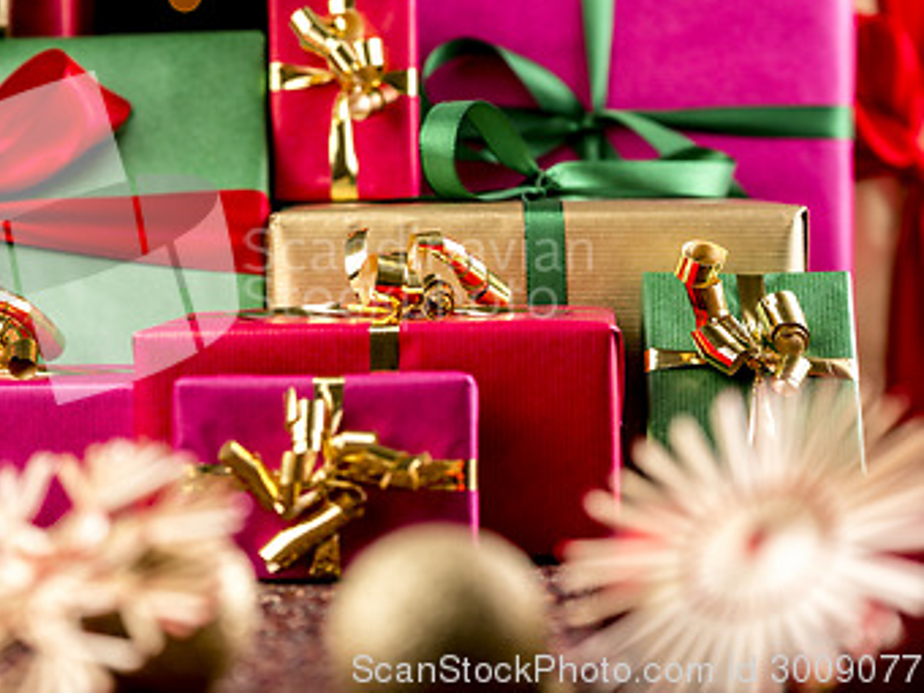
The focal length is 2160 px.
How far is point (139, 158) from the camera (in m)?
0.971
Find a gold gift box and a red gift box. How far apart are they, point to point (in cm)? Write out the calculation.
Gold gift box: at (504, 248), depth ≈ 88.7 cm
Red gift box: at (509, 373), depth ≈ 79.0 cm
Difference in the image plane ≈ 4.6 cm
Depth difference = 88.7 − 79.0 = 9.7 cm
Total distance = √(difference in the image plane² + depth difference²) = √(4.6² + 9.7²) = 10.7 cm
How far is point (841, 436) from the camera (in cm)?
81.9
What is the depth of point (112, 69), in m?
0.986
